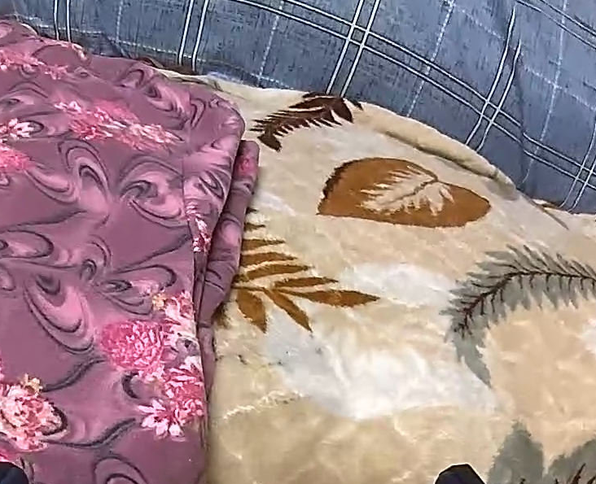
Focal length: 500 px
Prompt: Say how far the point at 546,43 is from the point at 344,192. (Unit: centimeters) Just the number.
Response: 31.7

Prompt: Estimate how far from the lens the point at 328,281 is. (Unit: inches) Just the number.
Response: 9.9

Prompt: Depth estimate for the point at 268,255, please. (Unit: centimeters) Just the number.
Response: 25.2

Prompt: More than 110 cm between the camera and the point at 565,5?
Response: No

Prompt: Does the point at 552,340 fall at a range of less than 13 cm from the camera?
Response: No

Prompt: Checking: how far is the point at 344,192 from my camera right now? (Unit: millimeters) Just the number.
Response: 338

